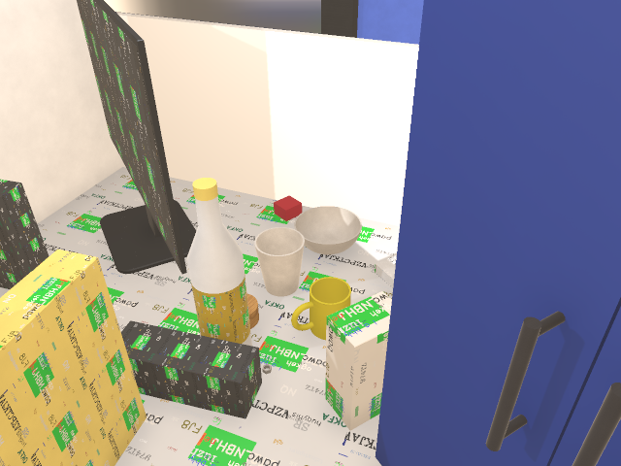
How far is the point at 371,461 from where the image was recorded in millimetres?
676

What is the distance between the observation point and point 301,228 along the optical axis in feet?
3.479

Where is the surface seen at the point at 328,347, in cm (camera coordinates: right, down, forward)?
(2.3, 14.9, 68.7)

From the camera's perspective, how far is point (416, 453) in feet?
1.889

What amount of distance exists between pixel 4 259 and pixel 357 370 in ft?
2.143

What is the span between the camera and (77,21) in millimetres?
1118

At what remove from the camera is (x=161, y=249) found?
40.84 inches

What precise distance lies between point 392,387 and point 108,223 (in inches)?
30.23

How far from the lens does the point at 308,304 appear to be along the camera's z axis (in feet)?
2.687

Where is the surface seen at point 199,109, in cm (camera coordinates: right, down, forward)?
(-27.0, -30.0, 128.4)

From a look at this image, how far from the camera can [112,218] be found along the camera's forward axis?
1.130 metres

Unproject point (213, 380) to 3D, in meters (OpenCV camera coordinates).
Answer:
(-0.128, 0.195, 0.699)

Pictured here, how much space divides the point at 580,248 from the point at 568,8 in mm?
135

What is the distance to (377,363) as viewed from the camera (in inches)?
26.18

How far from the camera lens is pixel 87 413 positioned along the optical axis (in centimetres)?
60.3

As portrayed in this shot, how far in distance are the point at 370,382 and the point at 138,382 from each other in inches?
13.04

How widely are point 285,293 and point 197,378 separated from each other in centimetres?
26.5
